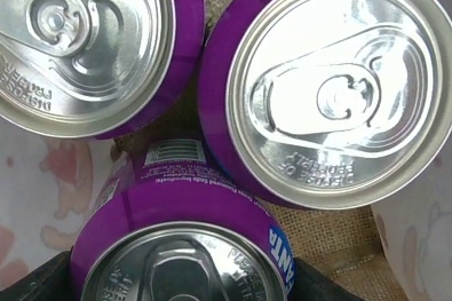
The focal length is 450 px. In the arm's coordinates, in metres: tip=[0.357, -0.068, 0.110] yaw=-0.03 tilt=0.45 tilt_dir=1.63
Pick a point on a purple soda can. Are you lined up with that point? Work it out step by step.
Purple soda can: at (332, 72)
Where the gripper would land: (183, 264)
Error right in the image ≈ 0.036 m
Error up in the image ≈ 0.064 m
Image right, in the arm's axes = (cos(yaw), sin(yaw)) = (cos(-0.03), sin(-0.03)) = (1.000, -0.030)
Image up, in the arm's axes = (-sin(yaw), cos(yaw)) = (0.030, 1.000)
Move = error right × image right + error up × image up = 0.036 × (1.000, -0.030) + 0.064 × (0.030, 1.000) = (0.038, 0.063) m
New position = tip + move = (0.357, -0.068) + (0.038, 0.063) = (0.395, -0.005) m
Length of the move = √(0.038² + 0.063²) = 0.074 m
Lined up (within 0.02 m)? 0.074 ≥ 0.02, so no
